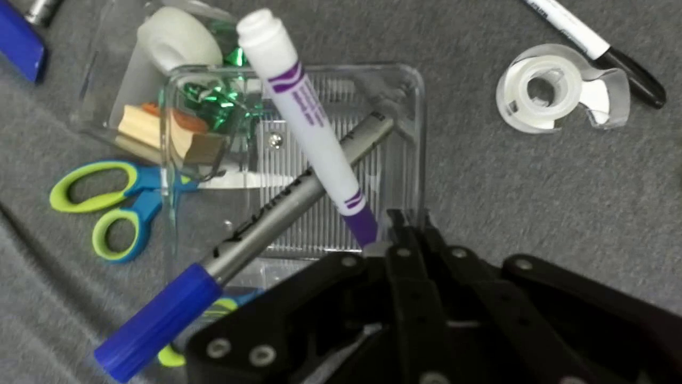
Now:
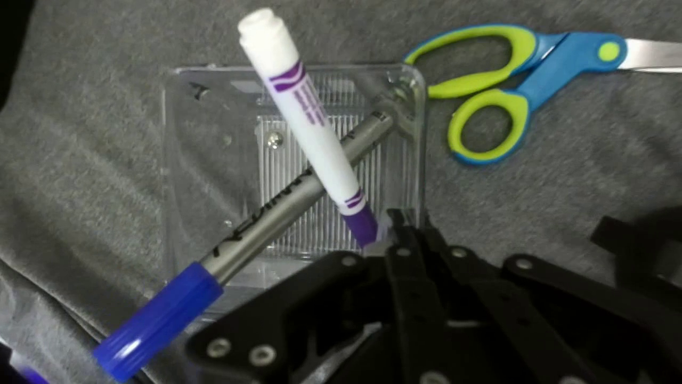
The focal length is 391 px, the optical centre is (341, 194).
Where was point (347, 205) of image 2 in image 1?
moved
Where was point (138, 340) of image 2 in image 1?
moved
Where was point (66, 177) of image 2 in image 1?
out of view
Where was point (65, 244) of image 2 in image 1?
out of view
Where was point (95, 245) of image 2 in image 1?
out of view
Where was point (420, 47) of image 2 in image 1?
hidden
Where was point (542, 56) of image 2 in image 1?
hidden
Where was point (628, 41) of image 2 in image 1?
hidden
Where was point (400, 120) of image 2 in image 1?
moved
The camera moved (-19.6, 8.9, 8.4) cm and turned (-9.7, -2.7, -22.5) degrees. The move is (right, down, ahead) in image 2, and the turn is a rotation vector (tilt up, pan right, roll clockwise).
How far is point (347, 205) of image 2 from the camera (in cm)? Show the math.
In image 1: it moved, so can't triangulate
Estimated depth ≈ 16.9 cm
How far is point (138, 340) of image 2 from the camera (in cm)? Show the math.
In image 1: it moved, so can't triangulate
Estimated depth ≈ 13.9 cm
